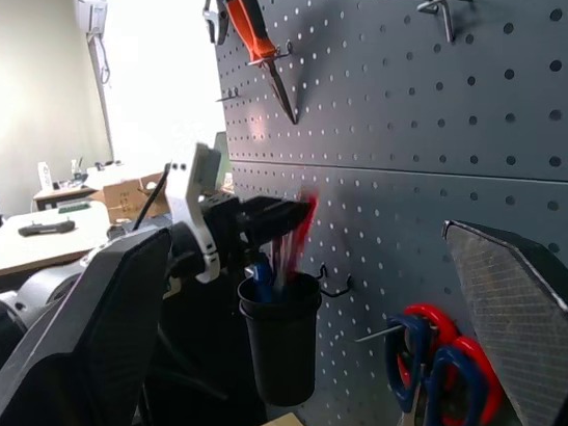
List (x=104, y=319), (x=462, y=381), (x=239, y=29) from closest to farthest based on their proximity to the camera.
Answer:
(x=104, y=319) → (x=462, y=381) → (x=239, y=29)

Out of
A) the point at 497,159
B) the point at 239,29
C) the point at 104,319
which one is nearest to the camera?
the point at 104,319

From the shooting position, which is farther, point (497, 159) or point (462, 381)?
point (462, 381)

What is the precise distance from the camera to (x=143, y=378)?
0.082m

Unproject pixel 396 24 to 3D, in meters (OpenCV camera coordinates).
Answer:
(0.077, -0.130, 0.282)

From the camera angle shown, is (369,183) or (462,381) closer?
(462,381)

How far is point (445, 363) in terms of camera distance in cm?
28.3

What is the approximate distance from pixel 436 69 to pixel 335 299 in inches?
10.20

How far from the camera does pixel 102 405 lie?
2.58 inches

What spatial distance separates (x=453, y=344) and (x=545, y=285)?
0.764ft

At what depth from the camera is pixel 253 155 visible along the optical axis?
0.567m

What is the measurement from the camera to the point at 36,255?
1.245 m

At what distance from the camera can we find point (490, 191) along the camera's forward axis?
0.246 meters

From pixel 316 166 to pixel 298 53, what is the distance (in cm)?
11.3

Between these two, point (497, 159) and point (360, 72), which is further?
point (360, 72)

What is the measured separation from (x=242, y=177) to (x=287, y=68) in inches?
8.93

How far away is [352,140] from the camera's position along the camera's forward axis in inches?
13.98

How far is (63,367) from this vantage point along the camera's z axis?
6.0 cm

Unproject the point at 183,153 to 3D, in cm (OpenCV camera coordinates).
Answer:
(-7.8, -4.6, 31.5)

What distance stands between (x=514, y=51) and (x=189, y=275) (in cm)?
25.9

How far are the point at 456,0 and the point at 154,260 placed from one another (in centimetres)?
23.5

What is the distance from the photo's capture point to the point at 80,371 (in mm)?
61

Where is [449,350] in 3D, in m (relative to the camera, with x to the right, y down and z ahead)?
(0.109, 0.091, 0.277)
